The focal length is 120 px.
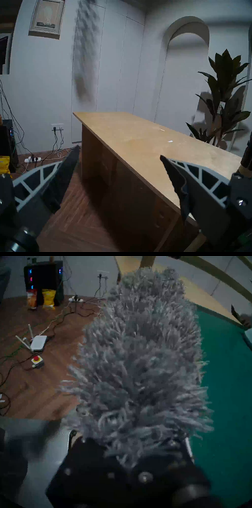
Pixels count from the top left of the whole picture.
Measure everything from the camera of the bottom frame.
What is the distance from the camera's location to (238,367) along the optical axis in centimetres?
18.7

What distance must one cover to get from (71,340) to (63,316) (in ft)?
1.708

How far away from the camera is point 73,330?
52.87 inches

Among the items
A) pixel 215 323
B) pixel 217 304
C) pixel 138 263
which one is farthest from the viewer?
pixel 138 263

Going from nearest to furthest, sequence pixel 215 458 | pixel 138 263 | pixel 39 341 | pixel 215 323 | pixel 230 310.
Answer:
pixel 215 458, pixel 215 323, pixel 138 263, pixel 39 341, pixel 230 310

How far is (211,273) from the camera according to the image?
0.761 ft

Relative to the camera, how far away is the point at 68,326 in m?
1.366

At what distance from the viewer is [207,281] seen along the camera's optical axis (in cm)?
147.7

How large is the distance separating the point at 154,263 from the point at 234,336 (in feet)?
4.128

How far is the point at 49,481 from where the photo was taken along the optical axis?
1.652 ft

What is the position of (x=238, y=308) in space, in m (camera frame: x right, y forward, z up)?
(1.403, 1.204, 0.928)

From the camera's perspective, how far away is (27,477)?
0.476m

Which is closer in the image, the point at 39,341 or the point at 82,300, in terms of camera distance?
the point at 39,341

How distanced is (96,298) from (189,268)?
1652 millimetres

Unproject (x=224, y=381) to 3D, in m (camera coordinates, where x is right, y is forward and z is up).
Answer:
(0.133, 0.152, 0.000)

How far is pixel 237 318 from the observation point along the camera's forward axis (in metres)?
0.976

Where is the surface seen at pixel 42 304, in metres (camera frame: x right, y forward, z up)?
(-1.196, 1.527, 1.100)

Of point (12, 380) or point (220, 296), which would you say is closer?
point (12, 380)

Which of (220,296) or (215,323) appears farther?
(220,296)

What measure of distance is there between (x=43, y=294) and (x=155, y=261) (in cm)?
169.6

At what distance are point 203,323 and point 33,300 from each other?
204.5 centimetres

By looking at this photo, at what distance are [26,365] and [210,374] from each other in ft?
4.101

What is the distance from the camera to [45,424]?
659mm
